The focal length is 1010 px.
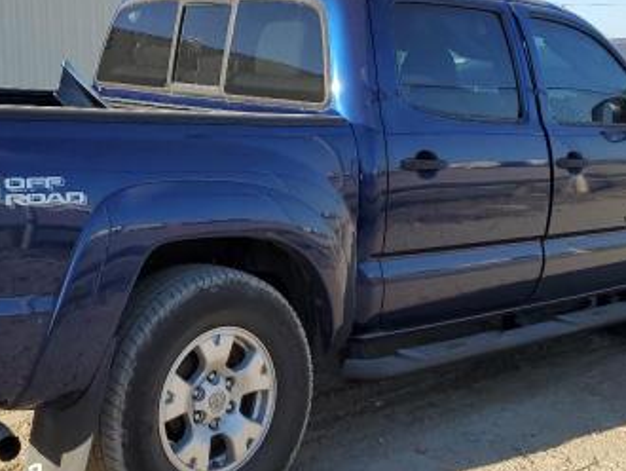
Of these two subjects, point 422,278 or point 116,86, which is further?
point 116,86

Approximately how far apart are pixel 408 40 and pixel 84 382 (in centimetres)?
201

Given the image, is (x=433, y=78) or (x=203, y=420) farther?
(x=433, y=78)

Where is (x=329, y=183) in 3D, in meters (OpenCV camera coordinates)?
(0.06, -0.19, 3.70)

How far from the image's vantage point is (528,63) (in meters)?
4.75

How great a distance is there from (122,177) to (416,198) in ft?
4.63

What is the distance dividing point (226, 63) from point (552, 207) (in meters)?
1.63

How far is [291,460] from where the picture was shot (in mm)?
3645

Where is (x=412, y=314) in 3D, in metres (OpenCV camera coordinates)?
(0.40, 0.32, 4.20)

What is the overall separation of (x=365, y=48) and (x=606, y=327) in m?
2.52

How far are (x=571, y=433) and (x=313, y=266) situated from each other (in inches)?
61.5

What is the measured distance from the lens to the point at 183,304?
323 centimetres

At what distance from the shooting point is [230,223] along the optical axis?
334 cm

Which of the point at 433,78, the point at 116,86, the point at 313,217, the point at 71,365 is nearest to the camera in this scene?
the point at 71,365

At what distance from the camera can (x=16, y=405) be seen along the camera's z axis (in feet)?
9.89

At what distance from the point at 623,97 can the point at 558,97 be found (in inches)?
24.3

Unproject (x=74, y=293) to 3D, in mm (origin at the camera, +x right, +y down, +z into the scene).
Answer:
(-709, 173, 2967)

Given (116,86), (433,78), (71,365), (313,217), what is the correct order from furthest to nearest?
(116,86) → (433,78) → (313,217) → (71,365)

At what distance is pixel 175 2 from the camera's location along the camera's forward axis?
473 cm

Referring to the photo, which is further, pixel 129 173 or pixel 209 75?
pixel 209 75

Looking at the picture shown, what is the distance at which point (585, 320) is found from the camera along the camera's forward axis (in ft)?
16.6

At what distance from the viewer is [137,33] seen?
5007mm

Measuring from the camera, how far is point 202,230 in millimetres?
3271
